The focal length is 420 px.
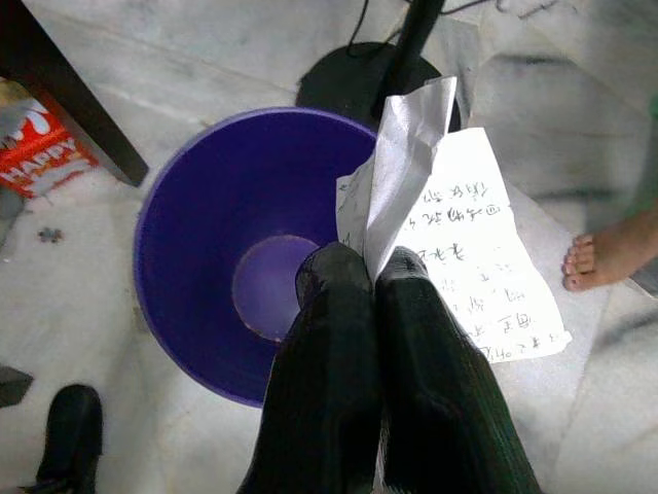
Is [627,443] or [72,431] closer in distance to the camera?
[72,431]

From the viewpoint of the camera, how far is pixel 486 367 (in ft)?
0.208

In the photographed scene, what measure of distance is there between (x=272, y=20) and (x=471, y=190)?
0.756 meters

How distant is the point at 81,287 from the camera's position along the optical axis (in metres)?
0.625

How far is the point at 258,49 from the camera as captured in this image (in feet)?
2.420

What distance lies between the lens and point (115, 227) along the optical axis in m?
0.648

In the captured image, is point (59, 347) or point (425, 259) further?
point (59, 347)

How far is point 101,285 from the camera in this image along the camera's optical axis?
629 mm

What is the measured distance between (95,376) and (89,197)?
0.885ft

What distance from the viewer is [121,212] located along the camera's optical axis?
2.146ft

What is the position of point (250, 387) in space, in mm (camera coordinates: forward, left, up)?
(368, 68, -126)

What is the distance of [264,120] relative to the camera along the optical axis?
383mm

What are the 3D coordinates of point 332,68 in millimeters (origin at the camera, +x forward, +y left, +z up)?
(721, -9, 303)

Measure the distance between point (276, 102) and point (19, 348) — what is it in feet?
1.767

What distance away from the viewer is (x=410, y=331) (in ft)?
0.210

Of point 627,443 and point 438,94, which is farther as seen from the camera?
point 627,443

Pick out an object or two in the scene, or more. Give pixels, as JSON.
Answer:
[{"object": "purple bin", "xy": [222, 247]}]

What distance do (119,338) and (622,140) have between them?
977mm
